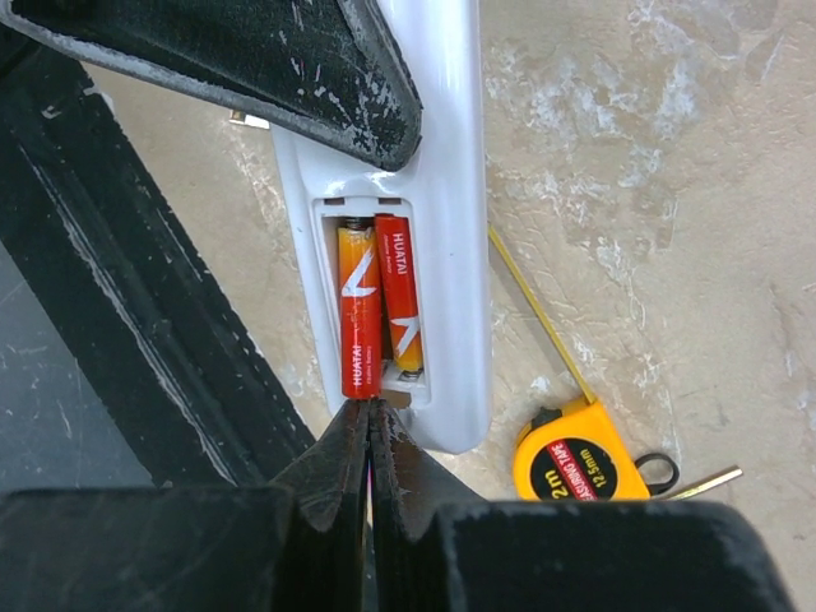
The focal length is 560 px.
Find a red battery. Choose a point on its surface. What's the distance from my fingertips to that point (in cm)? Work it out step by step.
Where the fingertips would meet: pixel (369, 411), depth ≈ 14.8 cm
Red battery: pixel (360, 270), depth ≈ 13.3 cm
Ahead = object depth - fingertip depth = 13.3 - 14.8 = -1.5 cm
Right of the fingertips ≈ -0.2 cm
Down from the fingertips ≈ -3.6 cm
Total distance = sqrt(ahead^2 + right^2 + down^2) = sqrt((-1.5)^2 + (-0.2)^2 + (-3.6)^2) = 3.9 cm
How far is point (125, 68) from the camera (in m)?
0.103
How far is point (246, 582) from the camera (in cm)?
3.0
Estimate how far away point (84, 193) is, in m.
0.316
